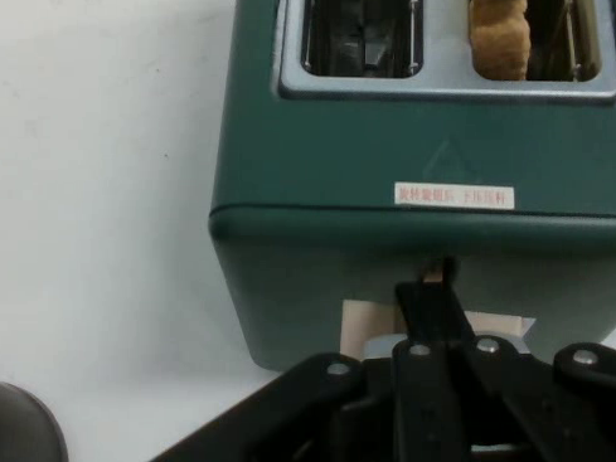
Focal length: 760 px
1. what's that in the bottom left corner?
It's part of a dark, rounded object, mostly cut off by the edge of the photo.
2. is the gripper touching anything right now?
The gripper is at the front side of the green appliance, but it's not clear whether it's actually touching or holding anything there.
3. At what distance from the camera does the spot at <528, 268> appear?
0.212 m
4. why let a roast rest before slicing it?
Resting lets the juices settle back into the meat so fewer run out when it's cut.
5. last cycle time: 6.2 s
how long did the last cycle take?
The last cycle took 6.2 s.
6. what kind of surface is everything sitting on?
It's a plain white surface.
